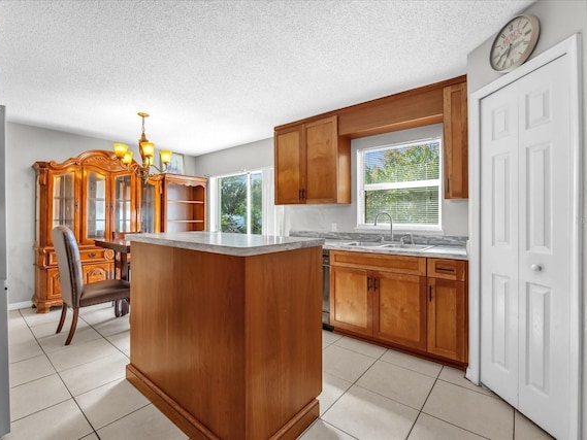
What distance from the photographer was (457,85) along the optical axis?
2.61m

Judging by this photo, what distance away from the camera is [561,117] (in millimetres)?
1605

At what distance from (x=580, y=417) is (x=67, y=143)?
18.6 ft

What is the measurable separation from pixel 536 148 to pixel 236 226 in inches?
166

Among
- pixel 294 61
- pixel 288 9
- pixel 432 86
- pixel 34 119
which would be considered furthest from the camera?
pixel 34 119

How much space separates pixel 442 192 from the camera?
3.00 metres

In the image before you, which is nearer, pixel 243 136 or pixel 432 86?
pixel 432 86

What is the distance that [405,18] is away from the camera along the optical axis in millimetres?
1871

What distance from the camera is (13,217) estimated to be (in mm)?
3681

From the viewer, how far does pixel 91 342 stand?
2.78m

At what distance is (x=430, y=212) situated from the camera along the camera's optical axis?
3130 mm

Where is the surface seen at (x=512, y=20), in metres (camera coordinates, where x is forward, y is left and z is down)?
(1.88, -1.34, -1.23)

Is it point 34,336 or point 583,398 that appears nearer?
point 583,398

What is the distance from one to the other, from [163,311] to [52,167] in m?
3.17

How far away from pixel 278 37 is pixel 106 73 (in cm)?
151

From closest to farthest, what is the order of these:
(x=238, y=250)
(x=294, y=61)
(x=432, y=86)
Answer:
(x=238, y=250) → (x=294, y=61) → (x=432, y=86)

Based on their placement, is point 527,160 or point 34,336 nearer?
point 527,160

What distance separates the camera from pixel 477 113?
2.17 meters

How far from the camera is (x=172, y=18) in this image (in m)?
1.81

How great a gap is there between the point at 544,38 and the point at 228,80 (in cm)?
219

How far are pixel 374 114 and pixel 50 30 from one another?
8.92 ft

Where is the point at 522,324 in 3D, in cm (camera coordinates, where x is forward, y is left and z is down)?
(185, -138, 63)

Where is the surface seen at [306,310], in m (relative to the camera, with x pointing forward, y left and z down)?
(1.72, -0.07, 0.52)
